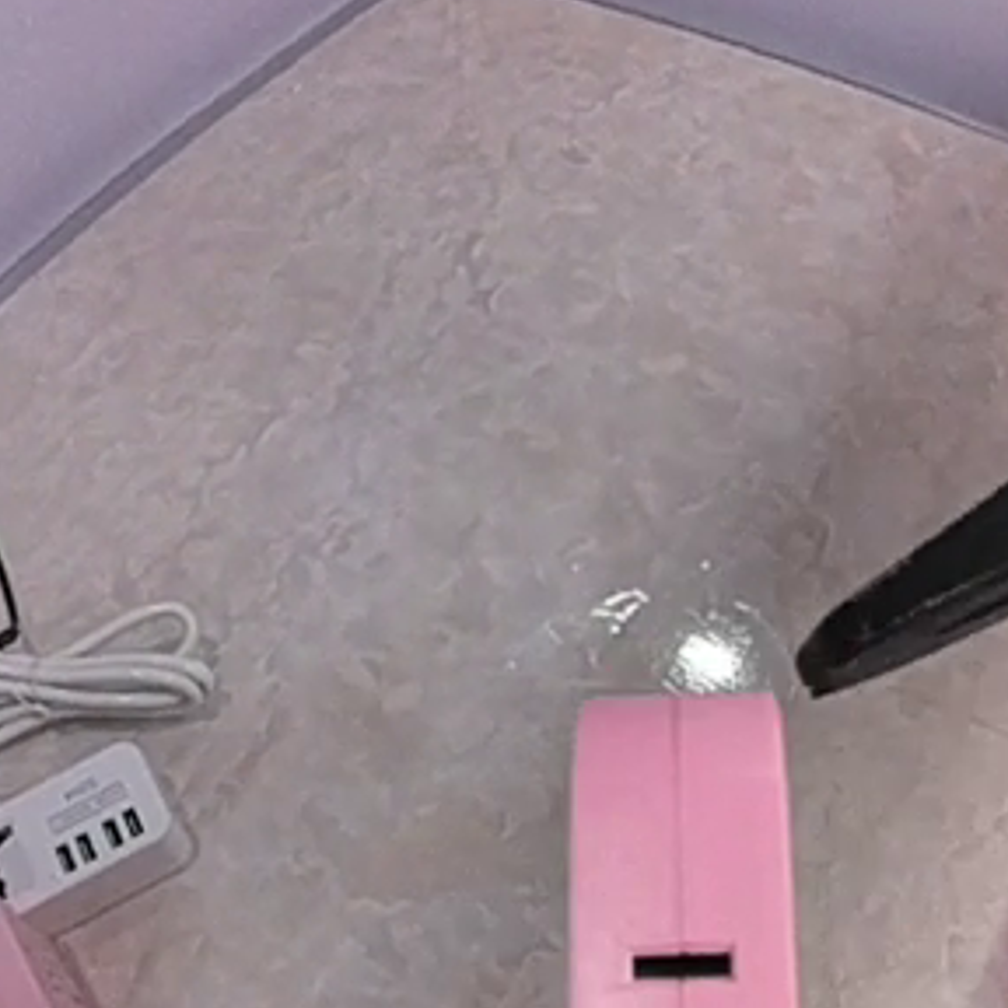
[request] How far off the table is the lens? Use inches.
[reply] 18.1
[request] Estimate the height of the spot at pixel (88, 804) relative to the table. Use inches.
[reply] 1.2
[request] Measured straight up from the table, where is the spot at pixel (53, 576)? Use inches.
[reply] 0.0
